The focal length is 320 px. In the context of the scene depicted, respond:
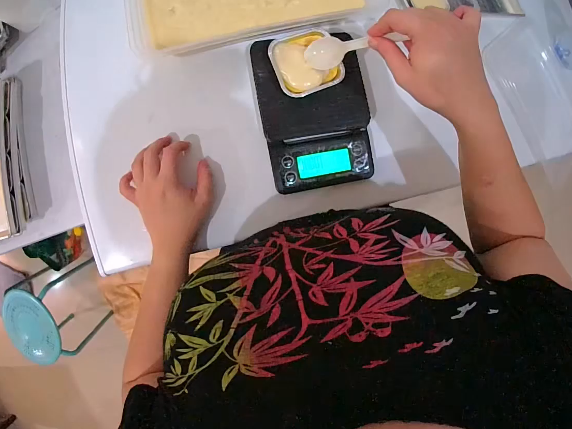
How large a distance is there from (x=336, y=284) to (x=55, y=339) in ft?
3.502

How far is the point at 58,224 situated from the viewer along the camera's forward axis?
0.475 meters

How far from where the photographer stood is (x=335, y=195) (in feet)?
1.326

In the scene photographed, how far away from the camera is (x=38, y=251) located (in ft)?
2.785

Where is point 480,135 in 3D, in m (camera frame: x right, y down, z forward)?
(0.164, -0.067, 0.227)

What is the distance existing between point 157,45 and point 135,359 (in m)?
0.366

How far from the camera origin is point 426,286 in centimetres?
20.3

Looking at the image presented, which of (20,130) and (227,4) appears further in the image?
(20,130)

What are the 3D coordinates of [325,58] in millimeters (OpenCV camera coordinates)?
(41, -162, 301)

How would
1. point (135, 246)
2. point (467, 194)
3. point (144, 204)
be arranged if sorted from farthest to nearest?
point (135, 246), point (144, 204), point (467, 194)

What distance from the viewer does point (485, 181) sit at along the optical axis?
25.3 centimetres

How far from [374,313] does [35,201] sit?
1.982ft

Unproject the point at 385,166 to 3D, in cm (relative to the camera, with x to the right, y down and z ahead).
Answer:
(13.4, -6.4, 41.2)

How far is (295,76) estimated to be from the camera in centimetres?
33.0

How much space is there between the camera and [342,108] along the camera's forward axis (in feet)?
1.239

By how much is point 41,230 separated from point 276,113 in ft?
1.591

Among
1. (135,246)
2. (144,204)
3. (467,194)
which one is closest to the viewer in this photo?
(467,194)

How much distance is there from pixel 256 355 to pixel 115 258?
0.988ft

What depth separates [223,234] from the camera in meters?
0.404

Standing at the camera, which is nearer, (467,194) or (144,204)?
(467,194)

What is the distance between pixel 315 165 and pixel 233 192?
0.107m

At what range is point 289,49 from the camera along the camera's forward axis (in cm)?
32.2
